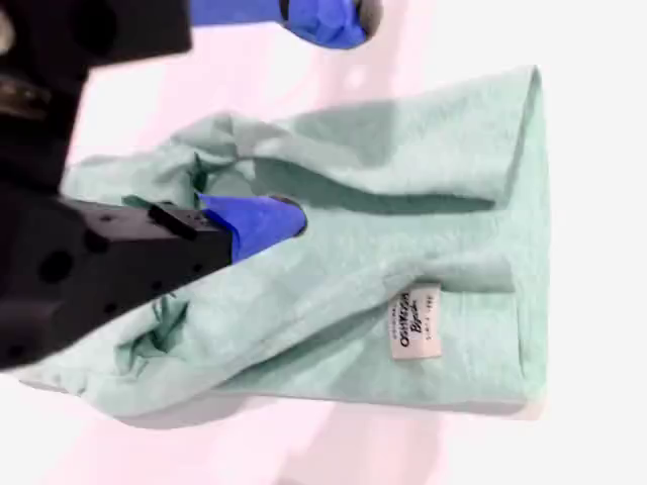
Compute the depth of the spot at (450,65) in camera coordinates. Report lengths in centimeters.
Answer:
19.6 cm
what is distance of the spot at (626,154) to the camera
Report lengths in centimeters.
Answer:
14.3 cm
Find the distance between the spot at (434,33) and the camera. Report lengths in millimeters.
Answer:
206 mm
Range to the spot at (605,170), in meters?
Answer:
0.144 m
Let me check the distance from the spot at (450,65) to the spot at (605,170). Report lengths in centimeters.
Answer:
8.7 cm
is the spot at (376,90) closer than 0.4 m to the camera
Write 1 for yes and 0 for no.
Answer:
1
